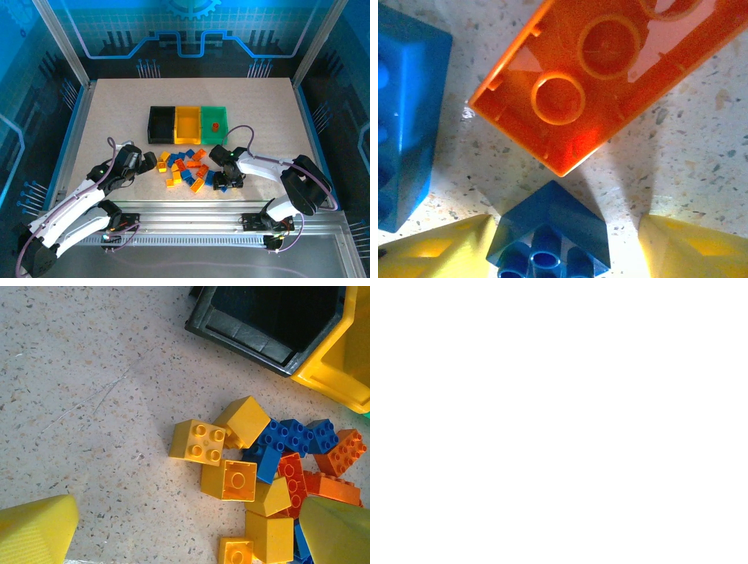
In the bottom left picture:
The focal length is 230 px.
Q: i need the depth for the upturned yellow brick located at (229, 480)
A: 7.1 inches
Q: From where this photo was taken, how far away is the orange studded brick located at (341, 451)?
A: 10.2 inches
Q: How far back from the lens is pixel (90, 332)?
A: 7.5 inches
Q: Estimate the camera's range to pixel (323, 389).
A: 9.5 inches
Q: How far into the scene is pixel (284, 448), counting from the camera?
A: 9.5 inches
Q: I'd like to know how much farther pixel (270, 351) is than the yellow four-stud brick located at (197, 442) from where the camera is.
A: 1.6 inches
